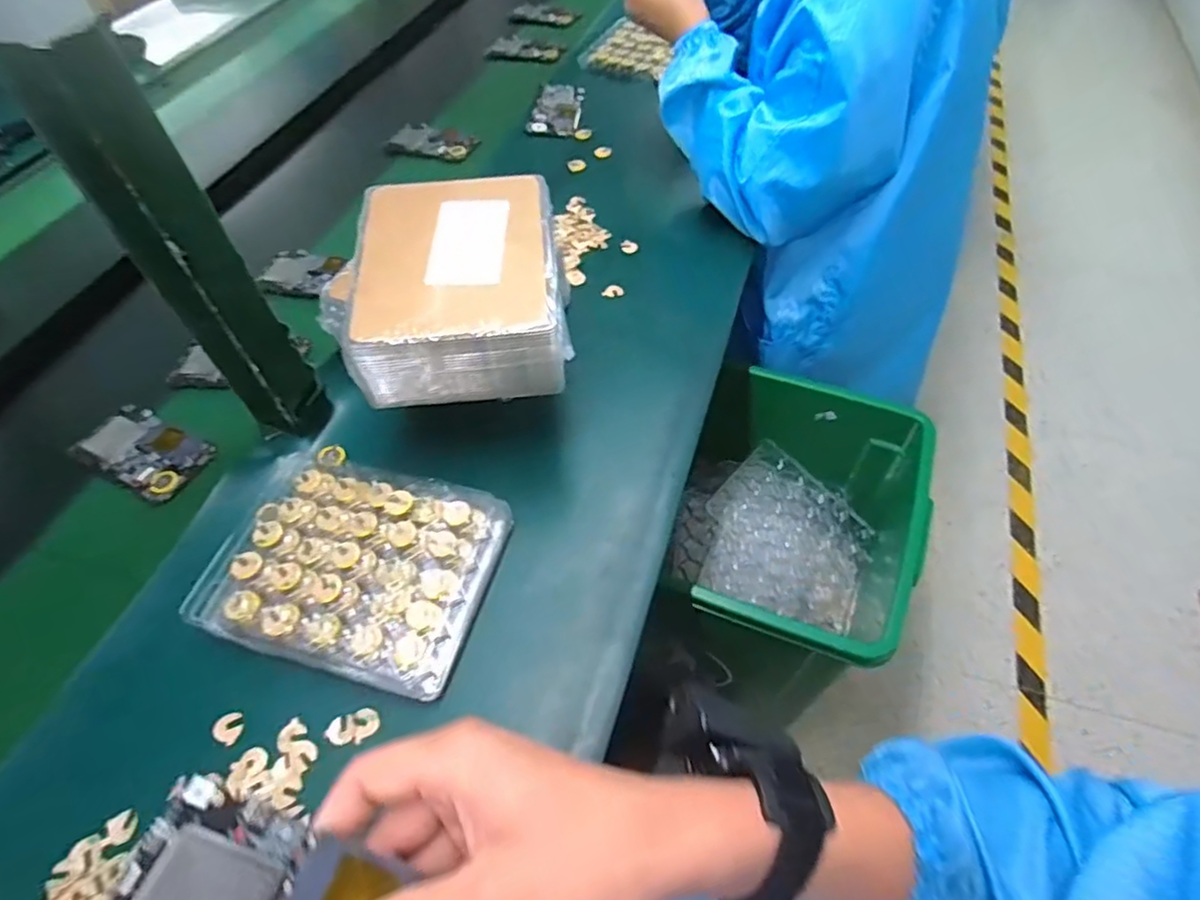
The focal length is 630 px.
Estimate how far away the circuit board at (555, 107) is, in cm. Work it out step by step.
Edges: (530, 111), (582, 111)
Physical size ≈ 7.0 cm
Size in the image = 582 − 530 = 52 px
Depth = focal length × physical size / size in the image = 630 × 7.0 / 52 = 84.8 cm
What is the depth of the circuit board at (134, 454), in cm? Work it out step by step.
Edges: (69, 453), (215, 449)
Physical size ≈ 12.6 cm
Size in the image = √((215 − 69)² + (453 − 449)²) = 146 px
Depth = focal length × physical size / size in the image = 630 × 12.6 / 146 = 54.4 cm
